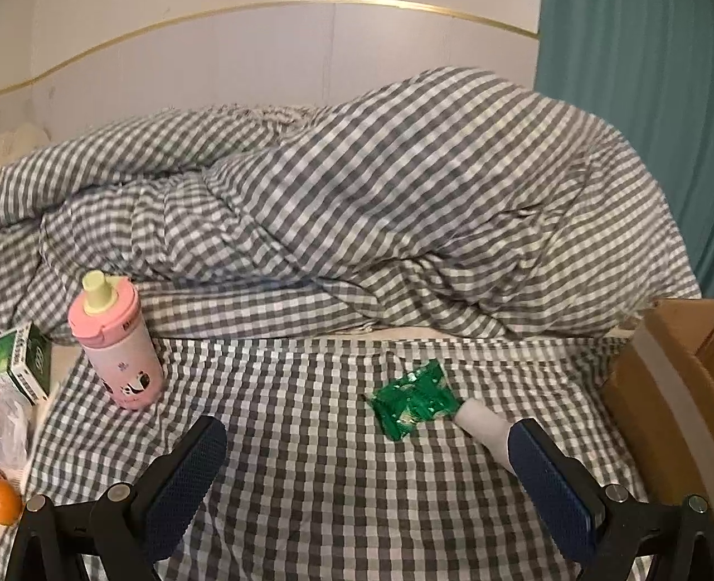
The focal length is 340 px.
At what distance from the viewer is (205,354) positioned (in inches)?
15.18

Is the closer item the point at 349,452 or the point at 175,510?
the point at 175,510

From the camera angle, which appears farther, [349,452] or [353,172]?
[353,172]

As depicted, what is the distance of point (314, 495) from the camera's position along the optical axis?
0.255 meters

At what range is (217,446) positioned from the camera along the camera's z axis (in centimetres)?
9.5

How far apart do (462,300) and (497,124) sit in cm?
22.2

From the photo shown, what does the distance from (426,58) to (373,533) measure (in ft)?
4.001

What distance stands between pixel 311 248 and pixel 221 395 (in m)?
0.187

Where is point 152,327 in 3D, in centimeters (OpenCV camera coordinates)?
(-25.5, 4.1, 37.3)

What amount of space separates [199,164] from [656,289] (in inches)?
28.10

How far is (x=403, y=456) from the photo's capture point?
11.40 inches

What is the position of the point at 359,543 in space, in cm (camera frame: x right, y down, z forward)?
(0.1, 19.8, 21.8)

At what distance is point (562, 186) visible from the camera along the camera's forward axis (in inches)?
14.71

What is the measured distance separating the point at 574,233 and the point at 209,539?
50.5 cm

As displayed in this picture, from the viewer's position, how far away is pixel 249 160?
348mm

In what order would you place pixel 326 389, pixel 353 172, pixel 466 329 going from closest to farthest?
pixel 353 172 → pixel 326 389 → pixel 466 329

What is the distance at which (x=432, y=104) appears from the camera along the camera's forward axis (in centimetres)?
31.1

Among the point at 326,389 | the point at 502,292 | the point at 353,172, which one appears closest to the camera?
the point at 353,172

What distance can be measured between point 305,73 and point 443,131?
883mm

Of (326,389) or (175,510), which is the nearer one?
(175,510)

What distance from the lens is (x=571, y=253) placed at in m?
0.361

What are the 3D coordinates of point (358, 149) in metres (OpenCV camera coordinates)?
(0.000, -0.135, 0.312)

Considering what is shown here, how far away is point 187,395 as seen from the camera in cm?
34.2
